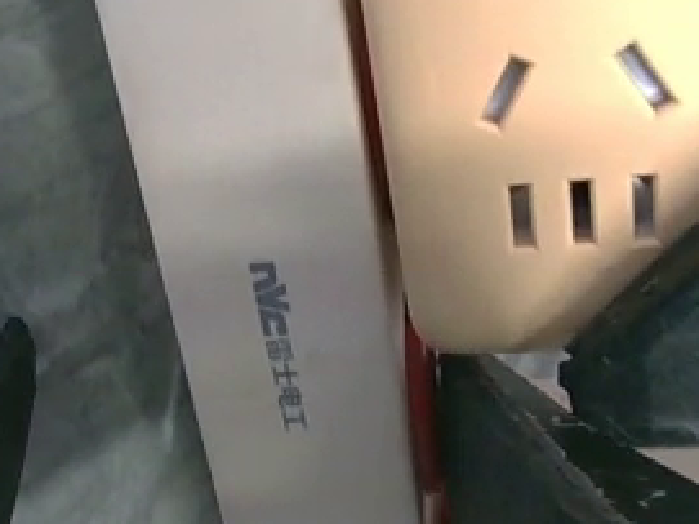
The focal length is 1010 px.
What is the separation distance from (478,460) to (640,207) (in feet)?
0.123

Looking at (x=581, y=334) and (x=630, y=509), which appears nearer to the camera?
(x=630, y=509)

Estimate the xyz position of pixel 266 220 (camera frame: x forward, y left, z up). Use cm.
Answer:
(11.8, 1.0, 0.5)

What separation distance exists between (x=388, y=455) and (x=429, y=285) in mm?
28

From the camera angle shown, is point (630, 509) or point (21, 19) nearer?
point (630, 509)

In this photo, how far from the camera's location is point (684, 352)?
105 mm

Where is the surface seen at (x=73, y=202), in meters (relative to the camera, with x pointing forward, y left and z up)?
(0.151, 0.042, 0.009)

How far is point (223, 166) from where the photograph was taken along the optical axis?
0.115 metres

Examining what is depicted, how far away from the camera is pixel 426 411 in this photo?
14.1cm

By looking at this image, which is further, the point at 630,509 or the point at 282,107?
the point at 282,107

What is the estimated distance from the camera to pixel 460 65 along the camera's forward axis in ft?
0.331

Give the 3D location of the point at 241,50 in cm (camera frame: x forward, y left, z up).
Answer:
(10.9, 1.2, 2.3)

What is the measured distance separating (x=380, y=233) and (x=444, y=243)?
0.011 meters

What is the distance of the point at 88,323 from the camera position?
15.8 centimetres

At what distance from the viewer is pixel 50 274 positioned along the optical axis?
0.498 feet

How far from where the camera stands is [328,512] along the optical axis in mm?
137

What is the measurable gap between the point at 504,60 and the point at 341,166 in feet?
0.077

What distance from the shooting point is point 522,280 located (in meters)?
0.112

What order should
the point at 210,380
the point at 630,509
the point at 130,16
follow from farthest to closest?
the point at 210,380 → the point at 130,16 → the point at 630,509

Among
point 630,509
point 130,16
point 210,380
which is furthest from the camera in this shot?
point 210,380

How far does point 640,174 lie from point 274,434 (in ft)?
0.188

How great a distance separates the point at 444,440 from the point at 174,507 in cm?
5.8

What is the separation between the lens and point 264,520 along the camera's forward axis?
5.48 inches
